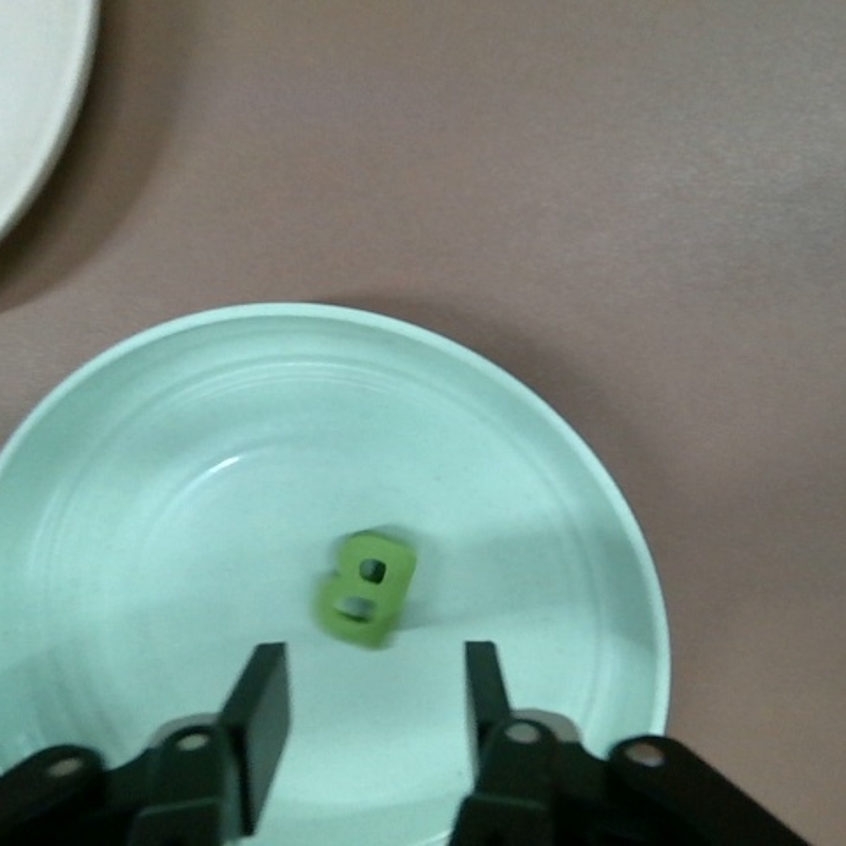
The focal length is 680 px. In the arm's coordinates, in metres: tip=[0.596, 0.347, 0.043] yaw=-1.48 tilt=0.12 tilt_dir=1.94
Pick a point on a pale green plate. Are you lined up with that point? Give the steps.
Pale green plate: at (163, 519)
Spot straight below the gripper: (395, 614)
Offset right in the image ~ -0.073 m
Offset up in the image ~ 0.025 m
Image right, in the arm's axes = (cos(yaw), sin(yaw)) = (cos(-1.48), sin(-1.48)) = (0.091, -0.996)
Image up, in the arm's axes = (-sin(yaw), cos(yaw)) = (0.996, 0.091)
Move = offset right * image right + offset up * image up = -0.073 * (0.091, -0.996) + 0.025 * (0.996, 0.091) = (0.018, 0.075) m
Goal = tip + move = (0.596, 0.347) + (0.018, 0.075) = (0.614, 0.422) m
Length of the move = sqrt(0.018**2 + 0.075**2) = 0.077 m
Lined up (within 0.02 m)? 0.077 >= 0.02, so no
